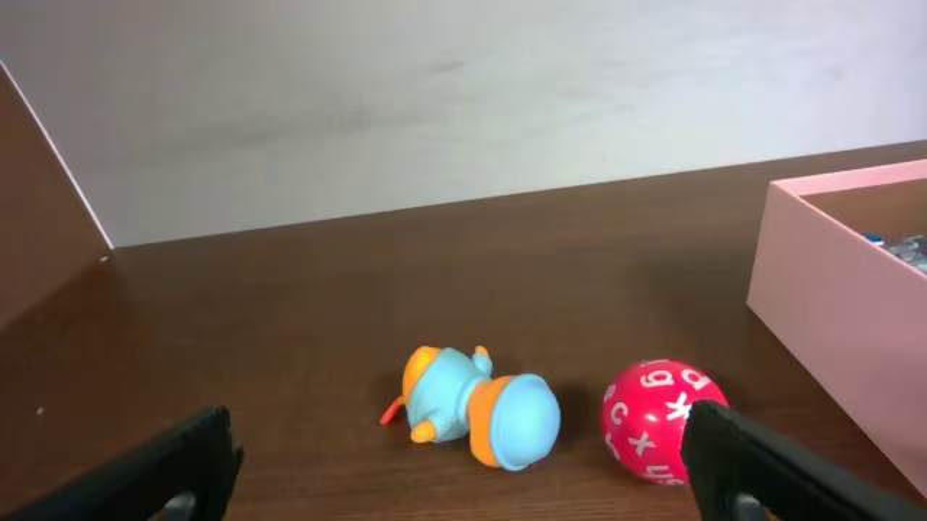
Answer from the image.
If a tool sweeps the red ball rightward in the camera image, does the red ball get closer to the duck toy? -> no
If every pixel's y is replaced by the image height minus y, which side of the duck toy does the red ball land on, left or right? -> right
